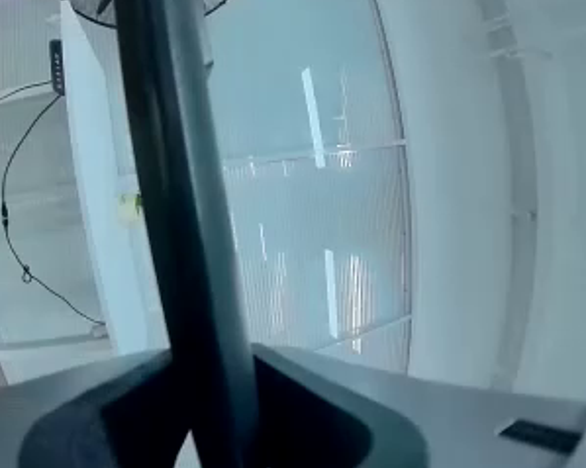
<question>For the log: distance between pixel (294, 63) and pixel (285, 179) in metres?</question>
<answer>0.56</answer>
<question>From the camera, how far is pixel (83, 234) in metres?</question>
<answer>1.01</answer>
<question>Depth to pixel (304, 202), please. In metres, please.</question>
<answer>1.44</answer>
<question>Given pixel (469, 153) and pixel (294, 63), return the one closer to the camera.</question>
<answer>pixel (294, 63)</answer>
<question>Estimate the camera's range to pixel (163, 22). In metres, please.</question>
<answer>0.06</answer>
